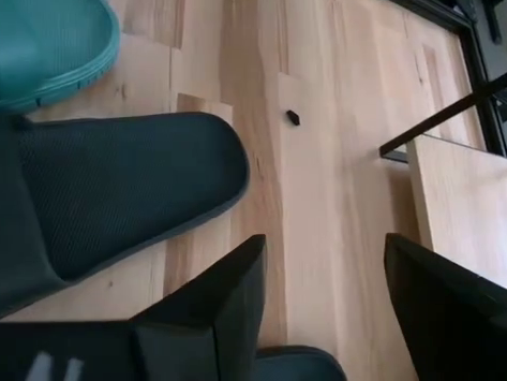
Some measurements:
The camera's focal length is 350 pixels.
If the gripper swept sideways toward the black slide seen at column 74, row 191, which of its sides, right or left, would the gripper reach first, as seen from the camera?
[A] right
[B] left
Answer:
[A] right
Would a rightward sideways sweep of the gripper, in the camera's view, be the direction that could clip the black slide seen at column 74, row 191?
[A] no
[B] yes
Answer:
[A] no
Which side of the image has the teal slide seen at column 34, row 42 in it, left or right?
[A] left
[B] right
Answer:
[A] left
